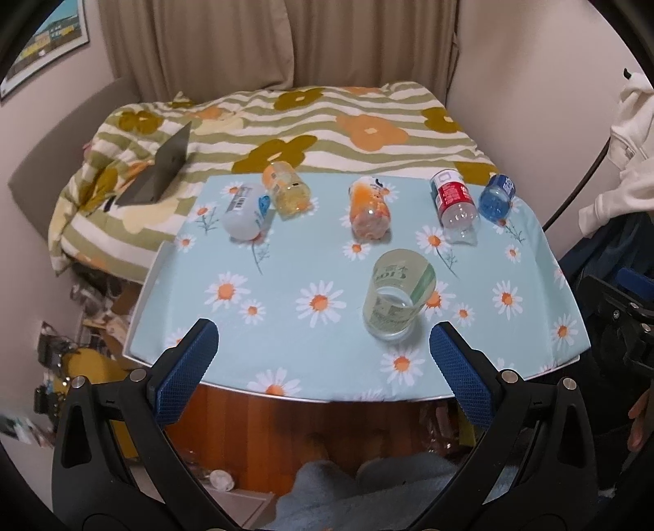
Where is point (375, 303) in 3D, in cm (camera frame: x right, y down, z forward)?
(4.8, 5.2, 23.7)

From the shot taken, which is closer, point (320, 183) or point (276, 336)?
point (276, 336)

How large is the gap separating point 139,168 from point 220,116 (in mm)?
466

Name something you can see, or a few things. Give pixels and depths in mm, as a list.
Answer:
- flowered blanket [327,122]: 893 mm
- daisy tablecloth [278,302]: 325 mm
- laptop [163,172]: 710 mm

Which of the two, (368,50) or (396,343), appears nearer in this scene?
(396,343)

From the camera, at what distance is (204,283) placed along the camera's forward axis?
0.340 meters

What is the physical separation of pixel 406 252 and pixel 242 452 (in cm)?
103.5

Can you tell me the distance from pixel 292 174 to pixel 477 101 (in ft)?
3.925

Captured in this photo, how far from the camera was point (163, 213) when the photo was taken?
695 mm

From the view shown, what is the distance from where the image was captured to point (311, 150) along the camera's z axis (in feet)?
2.601

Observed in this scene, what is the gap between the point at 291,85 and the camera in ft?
3.959

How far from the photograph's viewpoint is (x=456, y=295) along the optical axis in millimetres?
322

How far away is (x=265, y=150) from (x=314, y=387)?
2.728 feet

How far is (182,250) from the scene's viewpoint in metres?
0.376

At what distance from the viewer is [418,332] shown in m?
0.294

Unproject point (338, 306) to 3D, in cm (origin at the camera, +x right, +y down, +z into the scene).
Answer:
(1.6, 7.4, 32.0)

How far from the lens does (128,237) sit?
67.2 cm

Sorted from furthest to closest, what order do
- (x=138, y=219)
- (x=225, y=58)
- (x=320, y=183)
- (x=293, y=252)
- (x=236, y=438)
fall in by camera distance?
(x=225, y=58), (x=236, y=438), (x=138, y=219), (x=320, y=183), (x=293, y=252)
